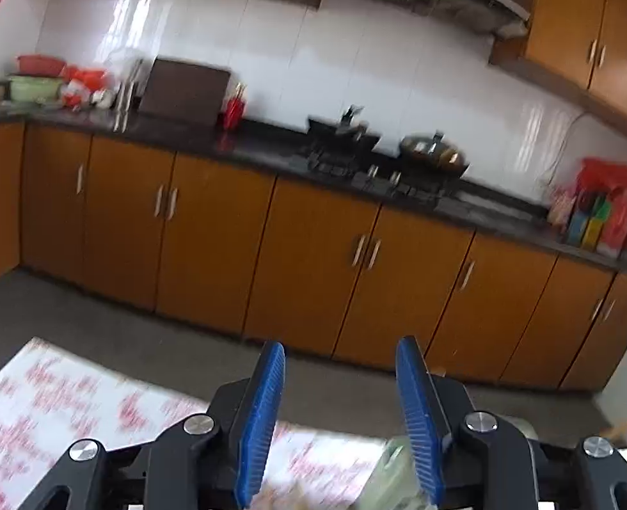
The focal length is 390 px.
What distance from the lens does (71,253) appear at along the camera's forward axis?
146.7 cm

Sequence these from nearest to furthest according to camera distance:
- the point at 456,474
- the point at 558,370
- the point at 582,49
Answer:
the point at 456,474 → the point at 582,49 → the point at 558,370

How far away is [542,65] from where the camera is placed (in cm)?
133.0

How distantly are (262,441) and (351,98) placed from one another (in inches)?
72.96

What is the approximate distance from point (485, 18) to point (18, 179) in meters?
2.128

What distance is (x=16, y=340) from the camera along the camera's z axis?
3.729 ft

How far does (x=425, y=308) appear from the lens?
1.493m

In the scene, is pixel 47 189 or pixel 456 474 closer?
pixel 456 474

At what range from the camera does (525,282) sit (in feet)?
4.729

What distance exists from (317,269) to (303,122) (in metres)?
0.767

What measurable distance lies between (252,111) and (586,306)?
5.952 feet

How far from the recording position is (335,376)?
5.090 ft

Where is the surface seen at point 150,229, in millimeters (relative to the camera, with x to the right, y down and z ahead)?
(-623, -95, 1413)

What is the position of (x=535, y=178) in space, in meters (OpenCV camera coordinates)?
(1.185, -0.409, 1.849)

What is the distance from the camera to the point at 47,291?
1.466 meters

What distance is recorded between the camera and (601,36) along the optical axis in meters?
1.239

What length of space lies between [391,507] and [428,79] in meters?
1.852

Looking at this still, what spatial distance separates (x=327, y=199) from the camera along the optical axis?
135.7 cm

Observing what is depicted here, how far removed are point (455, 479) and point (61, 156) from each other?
1691 mm

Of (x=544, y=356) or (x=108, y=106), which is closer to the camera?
(x=544, y=356)

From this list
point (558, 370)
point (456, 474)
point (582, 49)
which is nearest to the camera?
point (456, 474)

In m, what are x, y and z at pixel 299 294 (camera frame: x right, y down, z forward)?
(-0.055, 0.149, 1.488)
